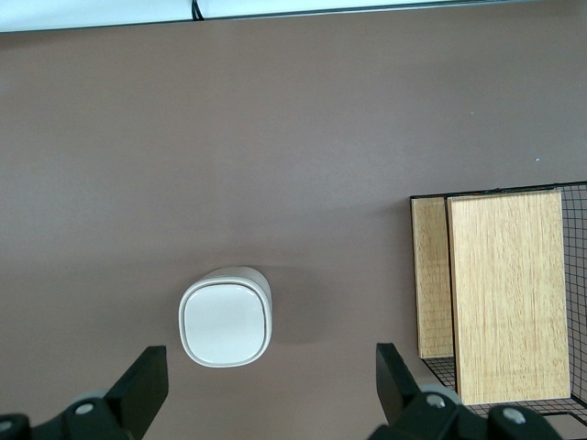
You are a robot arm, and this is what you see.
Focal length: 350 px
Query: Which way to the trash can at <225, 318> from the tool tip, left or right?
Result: left
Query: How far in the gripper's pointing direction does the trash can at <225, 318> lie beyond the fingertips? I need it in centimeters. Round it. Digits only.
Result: 34
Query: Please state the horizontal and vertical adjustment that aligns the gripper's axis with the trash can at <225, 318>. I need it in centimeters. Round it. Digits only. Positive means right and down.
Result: -10, 13
